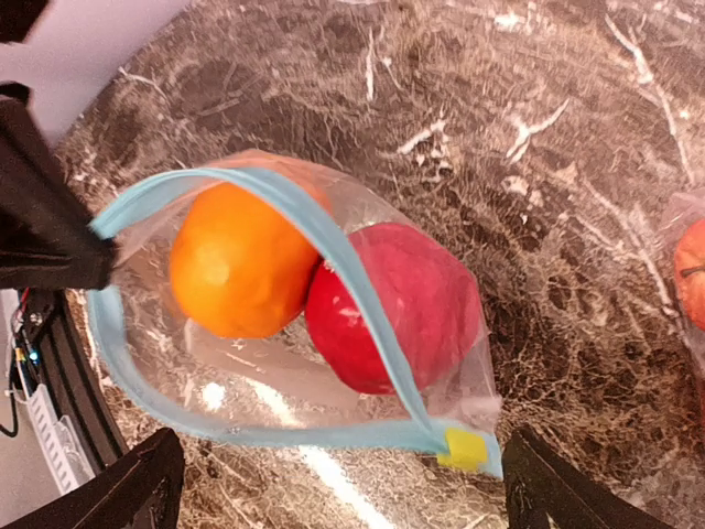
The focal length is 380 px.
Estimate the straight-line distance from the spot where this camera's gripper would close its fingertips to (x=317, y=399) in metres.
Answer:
0.120

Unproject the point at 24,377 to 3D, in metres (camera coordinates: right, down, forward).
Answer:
(-0.356, 0.125, 0.306)

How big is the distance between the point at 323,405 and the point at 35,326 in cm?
32.7

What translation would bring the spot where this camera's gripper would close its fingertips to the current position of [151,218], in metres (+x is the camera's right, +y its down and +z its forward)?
(-0.060, -0.066, 0.013)

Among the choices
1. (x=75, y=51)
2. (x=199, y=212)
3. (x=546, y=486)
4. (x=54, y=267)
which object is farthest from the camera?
(x=75, y=51)

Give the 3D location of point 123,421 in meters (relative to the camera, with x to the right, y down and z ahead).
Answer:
(-0.173, 0.123, 0.247)

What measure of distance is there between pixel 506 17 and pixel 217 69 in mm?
274

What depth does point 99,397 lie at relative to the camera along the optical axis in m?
0.261

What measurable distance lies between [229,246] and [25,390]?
0.386 m

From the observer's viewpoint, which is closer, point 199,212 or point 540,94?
point 199,212

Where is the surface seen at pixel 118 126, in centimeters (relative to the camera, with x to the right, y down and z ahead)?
(-25.6, -15.9, 36.1)

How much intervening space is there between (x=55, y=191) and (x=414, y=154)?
20.4 centimetres

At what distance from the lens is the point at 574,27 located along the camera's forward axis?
228mm

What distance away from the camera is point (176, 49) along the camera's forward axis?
37.3 cm

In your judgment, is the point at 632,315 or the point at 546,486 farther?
the point at 632,315

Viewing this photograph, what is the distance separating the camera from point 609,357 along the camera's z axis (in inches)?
6.58

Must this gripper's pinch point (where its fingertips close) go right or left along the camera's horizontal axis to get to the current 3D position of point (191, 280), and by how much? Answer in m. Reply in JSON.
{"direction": "left", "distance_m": 0.055}

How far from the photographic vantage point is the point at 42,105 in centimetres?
37.9

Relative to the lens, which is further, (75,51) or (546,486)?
(75,51)

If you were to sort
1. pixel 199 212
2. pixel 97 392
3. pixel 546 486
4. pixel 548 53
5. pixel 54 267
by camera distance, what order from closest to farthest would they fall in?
pixel 546 486 → pixel 54 267 → pixel 199 212 → pixel 548 53 → pixel 97 392

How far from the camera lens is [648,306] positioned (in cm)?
16.6

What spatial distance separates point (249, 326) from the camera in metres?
0.141

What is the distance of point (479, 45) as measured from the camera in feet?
0.811

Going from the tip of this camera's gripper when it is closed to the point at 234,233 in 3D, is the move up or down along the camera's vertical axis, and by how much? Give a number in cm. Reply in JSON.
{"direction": "up", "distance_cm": 6.3}

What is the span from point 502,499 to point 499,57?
29.4cm

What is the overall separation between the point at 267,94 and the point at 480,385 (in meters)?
0.272

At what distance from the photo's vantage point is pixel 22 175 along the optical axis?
0.288 feet
